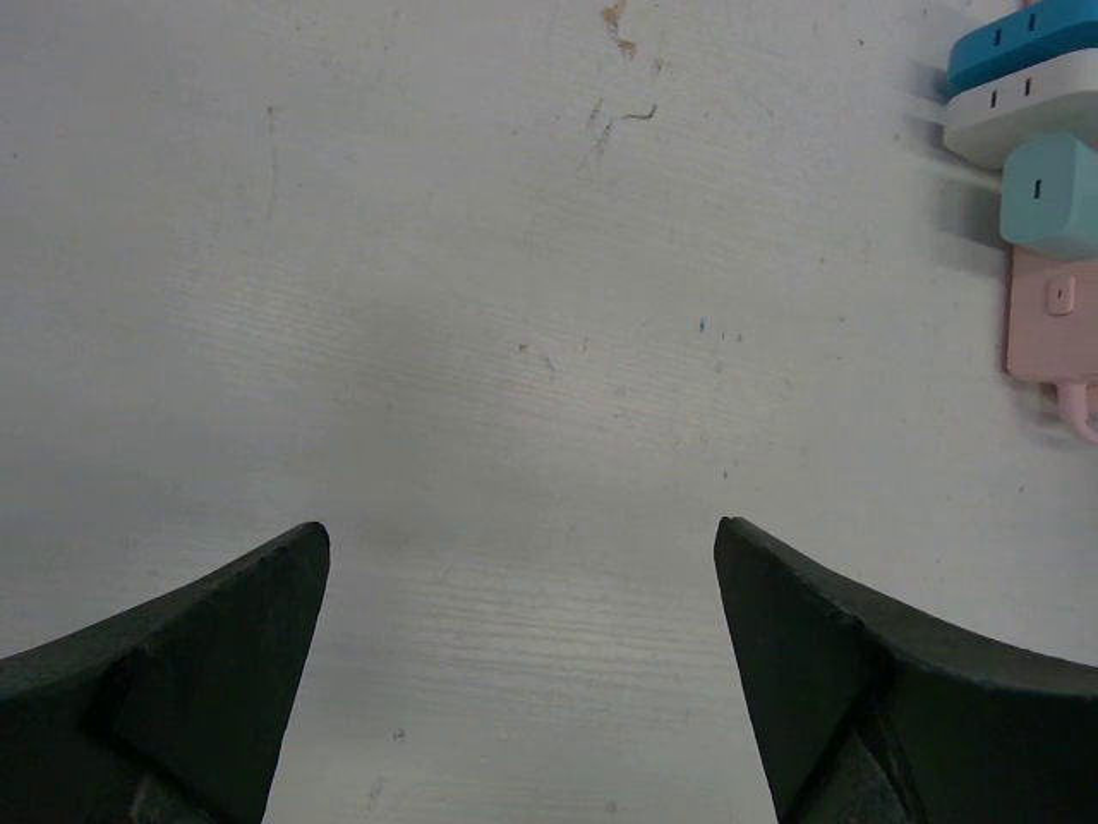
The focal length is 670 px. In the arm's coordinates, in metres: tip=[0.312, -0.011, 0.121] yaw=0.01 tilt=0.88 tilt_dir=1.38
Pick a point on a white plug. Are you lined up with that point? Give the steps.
White plug: at (1050, 95)
Where the gripper would land if lowered straight down: (467, 486)
Offset right in the picture ≈ 0.224 m
Offset up in the picture ≈ 0.155 m
Picture right, in the arm's axes = (cos(yaw), sin(yaw)) = (cos(0.01), sin(0.01)) = (1.000, 0.010)
Picture up, in the arm's axes = (-sin(yaw), cos(yaw)) = (-0.010, 1.000)
Move = offset right × picture right + offset up × picture up = 0.224 × (1.000, 0.010) + 0.155 × (-0.010, 1.000) = (0.222, 0.157) m
Goal = tip + move = (0.312, -0.011) + (0.222, 0.157) = (0.534, 0.146) m
Length of the move = √(0.222² + 0.157²) = 0.272 m
Lined up (within 0.02 m)? 0.272 ≥ 0.02, so no
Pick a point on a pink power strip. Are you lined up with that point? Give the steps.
Pink power strip: at (1054, 292)
Where the gripper would land if lowered straight down: (467, 486)
Offset right in the picture ≈ 0.261 m
Offset up in the picture ≈ 0.083 m
Picture right, in the arm's axes = (cos(yaw), sin(yaw)) = (cos(0.01), sin(0.01)) = (1.000, 0.010)
Picture up, in the arm's axes = (-sin(yaw), cos(yaw)) = (-0.010, 1.000)
Move = offset right × picture right + offset up × picture up = 0.261 × (1.000, 0.010) + 0.083 × (-0.010, 1.000) = (0.260, 0.086) m
Goal = tip + move = (0.312, -0.011) + (0.260, 0.086) = (0.572, 0.075) m
Length of the move = √(0.260² + 0.086²) = 0.274 m
Lined up (within 0.02 m)? 0.274 ≥ 0.02, so no
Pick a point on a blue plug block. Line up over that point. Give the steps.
Blue plug block: at (1050, 175)
Where the gripper would land if lowered straight down: (467, 486)
Offset right in the picture ≈ 0.237 m
Offset up in the picture ≈ 0.128 m
Picture right, in the arm's axes = (cos(yaw), sin(yaw)) = (cos(0.01), sin(0.01)) = (1.000, 0.010)
Picture up, in the arm's axes = (-sin(yaw), cos(yaw)) = (-0.010, 1.000)
Move = offset right × picture right + offset up × picture up = 0.237 × (1.000, 0.010) + 0.128 × (-0.010, 1.000) = (0.236, 0.130) m
Goal = tip + move = (0.312, -0.011) + (0.236, 0.130) = (0.548, 0.119) m
Length of the move = √(0.236² + 0.130²) = 0.269 m
Already lined up (within 0.02 m)? 0.269 ≥ 0.02, so no
